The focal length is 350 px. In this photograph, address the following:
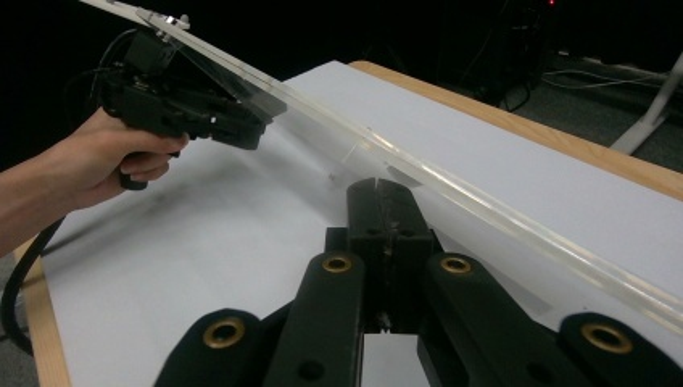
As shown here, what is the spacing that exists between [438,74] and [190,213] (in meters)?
1.494

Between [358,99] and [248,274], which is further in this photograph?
[358,99]

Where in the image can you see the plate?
(485, 212)

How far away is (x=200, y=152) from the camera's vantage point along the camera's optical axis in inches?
18.19

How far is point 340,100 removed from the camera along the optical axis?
0.533 meters

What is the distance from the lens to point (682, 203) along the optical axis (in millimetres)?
332

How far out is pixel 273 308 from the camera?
0.947 ft

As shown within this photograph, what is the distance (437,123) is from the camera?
0.464m

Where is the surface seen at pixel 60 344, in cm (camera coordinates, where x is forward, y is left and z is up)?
(28.6, 23.1, -12.3)

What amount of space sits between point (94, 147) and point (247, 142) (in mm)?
121

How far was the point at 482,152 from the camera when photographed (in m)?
0.413

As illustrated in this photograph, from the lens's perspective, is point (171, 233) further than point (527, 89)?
No

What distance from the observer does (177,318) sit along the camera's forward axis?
0.289m

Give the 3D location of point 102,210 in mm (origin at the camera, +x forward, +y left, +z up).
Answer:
(393, 269, -18)

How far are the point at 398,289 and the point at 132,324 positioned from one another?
11.46 inches

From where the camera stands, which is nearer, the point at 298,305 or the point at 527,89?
the point at 298,305

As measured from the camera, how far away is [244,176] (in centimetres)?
41.8

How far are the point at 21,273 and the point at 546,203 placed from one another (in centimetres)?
50.6
